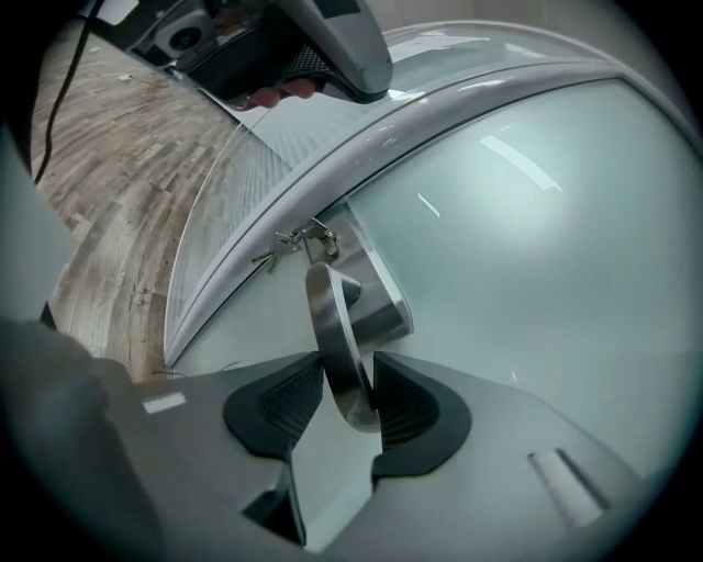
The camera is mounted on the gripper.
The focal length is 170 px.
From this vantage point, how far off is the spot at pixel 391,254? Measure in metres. around 0.133 metres
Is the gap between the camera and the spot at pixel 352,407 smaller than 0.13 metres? yes
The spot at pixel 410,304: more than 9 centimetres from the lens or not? yes
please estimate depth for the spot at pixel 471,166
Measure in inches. around 4.6 inches
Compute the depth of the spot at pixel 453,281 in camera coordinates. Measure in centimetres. around 10.8 centimetres
